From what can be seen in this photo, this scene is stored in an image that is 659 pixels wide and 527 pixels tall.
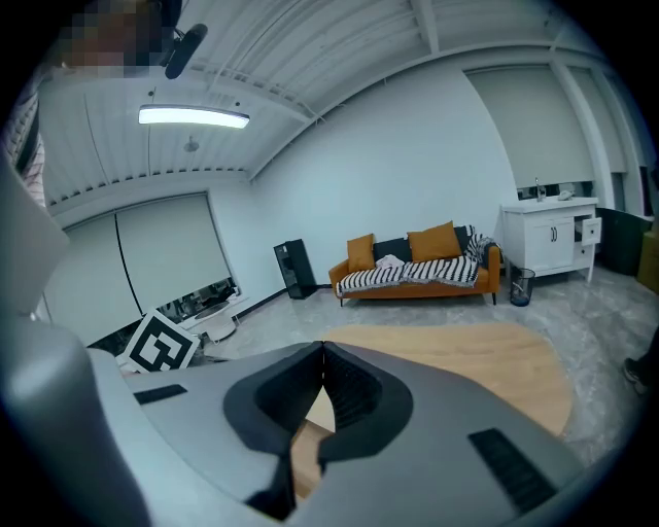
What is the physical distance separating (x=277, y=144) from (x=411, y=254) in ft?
8.871

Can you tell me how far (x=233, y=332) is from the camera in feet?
6.811

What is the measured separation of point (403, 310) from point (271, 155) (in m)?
3.063

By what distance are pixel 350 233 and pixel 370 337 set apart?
1.753 m

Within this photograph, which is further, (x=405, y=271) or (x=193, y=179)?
(x=193, y=179)

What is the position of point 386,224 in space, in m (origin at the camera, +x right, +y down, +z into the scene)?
(0.754, -0.549, 1.868)

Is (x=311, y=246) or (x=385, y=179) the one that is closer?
(x=385, y=179)

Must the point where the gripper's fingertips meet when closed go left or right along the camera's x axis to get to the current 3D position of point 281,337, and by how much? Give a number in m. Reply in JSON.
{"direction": "left", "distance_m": 0.512}

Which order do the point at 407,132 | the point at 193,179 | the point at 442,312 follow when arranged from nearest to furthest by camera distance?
the point at 442,312 < the point at 407,132 < the point at 193,179

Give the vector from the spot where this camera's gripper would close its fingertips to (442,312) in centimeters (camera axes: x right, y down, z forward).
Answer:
(103.6, 34.3, 107.9)

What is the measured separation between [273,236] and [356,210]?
1.906 m

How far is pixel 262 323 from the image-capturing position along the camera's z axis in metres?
2.142

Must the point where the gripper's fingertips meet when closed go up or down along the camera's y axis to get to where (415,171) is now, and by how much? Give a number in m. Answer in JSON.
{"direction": "up", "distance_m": 1.146}

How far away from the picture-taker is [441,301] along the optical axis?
4.402 feet

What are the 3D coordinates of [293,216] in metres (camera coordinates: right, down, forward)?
(-0.591, -0.920, 2.672)

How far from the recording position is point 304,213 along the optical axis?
252.8cm

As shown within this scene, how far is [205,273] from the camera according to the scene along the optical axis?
2.375 metres

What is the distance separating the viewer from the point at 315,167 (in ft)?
6.963

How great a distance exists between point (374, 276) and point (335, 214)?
1.147 metres

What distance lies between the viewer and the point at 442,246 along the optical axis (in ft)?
4.495

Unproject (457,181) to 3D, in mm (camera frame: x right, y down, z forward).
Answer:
(1383, -919, 1242)

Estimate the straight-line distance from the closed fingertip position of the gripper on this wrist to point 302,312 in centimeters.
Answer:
216.8

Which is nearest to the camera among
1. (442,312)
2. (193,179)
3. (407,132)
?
(442,312)

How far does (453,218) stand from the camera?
1.395 metres

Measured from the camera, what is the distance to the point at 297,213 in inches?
103.04

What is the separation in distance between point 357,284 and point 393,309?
1.515ft

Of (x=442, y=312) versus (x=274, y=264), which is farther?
(x=274, y=264)
